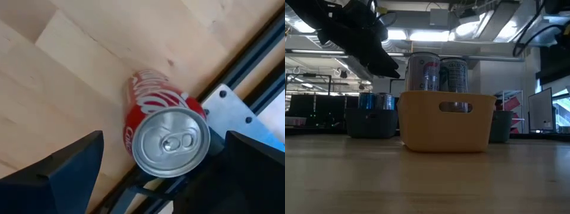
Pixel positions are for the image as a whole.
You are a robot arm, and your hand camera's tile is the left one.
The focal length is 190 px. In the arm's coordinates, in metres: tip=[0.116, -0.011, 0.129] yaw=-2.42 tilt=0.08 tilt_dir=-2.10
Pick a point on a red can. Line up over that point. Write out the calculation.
Red can: at (167, 140)
Where the gripper would land: (164, 126)
Offset right in the picture ≈ 0.003 m
Offset up in the picture ≈ -0.010 m
Picture right, in the arm's axes = (cos(yaw), sin(yaw)) = (cos(-2.42), sin(-2.42)) = (-0.751, -0.661)
Picture up, in the arm's axes = (-sin(yaw), cos(yaw)) = (0.661, -0.751)
Move = offset right * picture right + offset up * picture up = 0.003 * (-0.751, -0.661) + (-0.010) * (0.661, -0.751) = (-0.009, 0.006) m
New position = tip + move = (0.116, -0.011) + (-0.009, 0.006) = (0.107, -0.005) m
Length of the move = sqrt((-0.009)^2 + 0.006^2) = 0.011 m
Lined up to begin with (within 0.02 m)? 0.011 < 0.02, so yes
